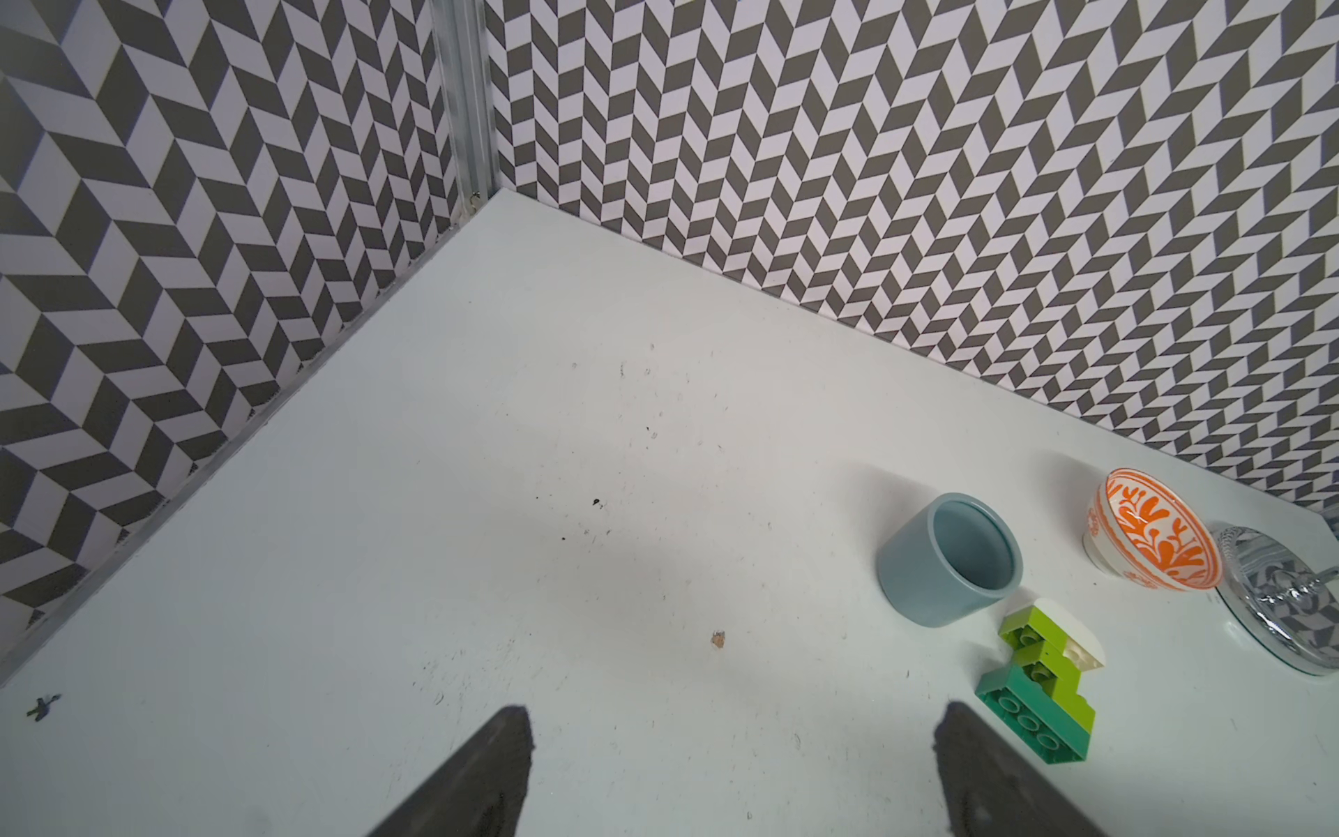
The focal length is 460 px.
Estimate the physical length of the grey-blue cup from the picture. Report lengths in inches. 4.0 in
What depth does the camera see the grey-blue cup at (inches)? 13.0 in
